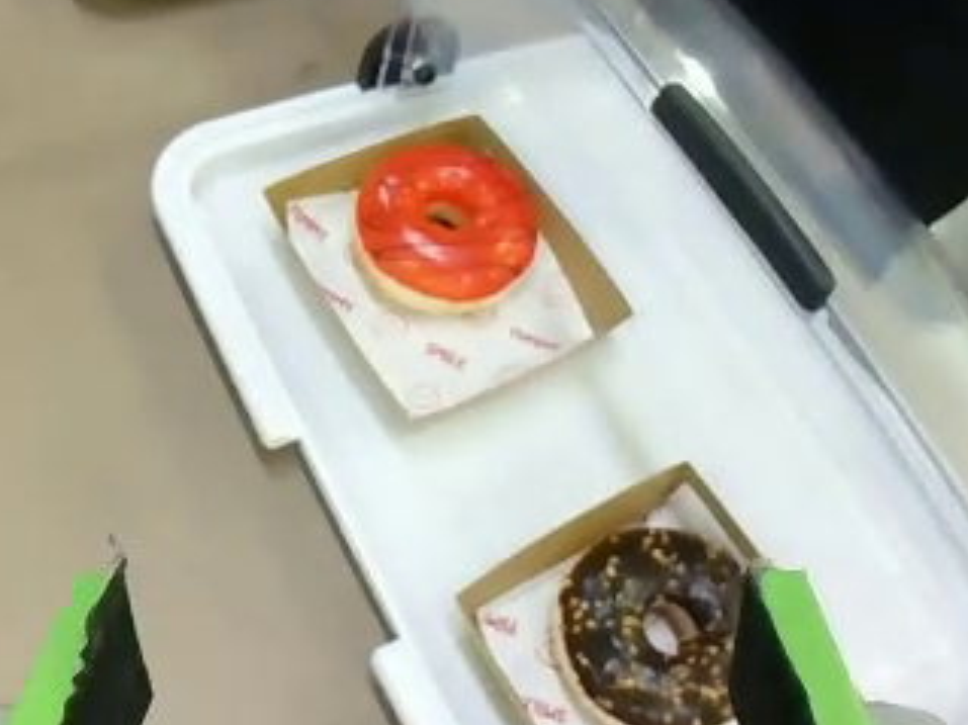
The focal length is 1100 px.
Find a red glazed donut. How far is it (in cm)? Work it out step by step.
Position in the image: (450, 235)
Edge pixels: (356, 227), (535, 227)
Apparent size = 535 − 356 = 179 px
Physical size ≈ 8.7 cm
Depth = focal length × physical size / apparent size = 1100 × 8.7 / 179 = 53.5 cm
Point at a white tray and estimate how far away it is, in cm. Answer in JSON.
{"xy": [720, 374], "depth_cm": 54.0}
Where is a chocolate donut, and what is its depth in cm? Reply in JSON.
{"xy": [638, 577], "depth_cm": 43.9}
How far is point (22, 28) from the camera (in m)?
0.61
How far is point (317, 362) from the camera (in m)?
0.51
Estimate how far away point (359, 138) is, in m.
0.58
